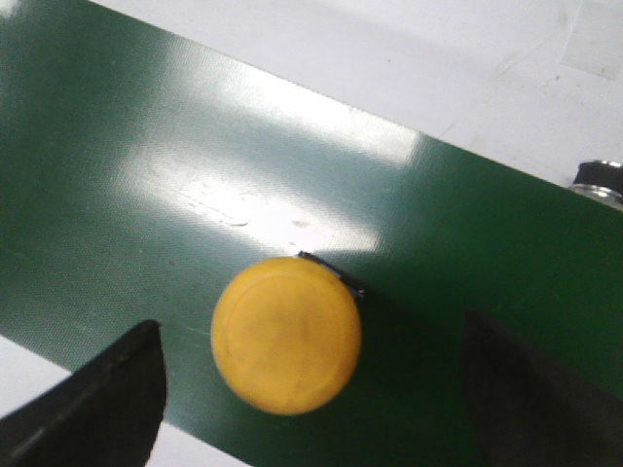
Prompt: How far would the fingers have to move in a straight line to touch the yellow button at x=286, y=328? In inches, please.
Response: 0.4

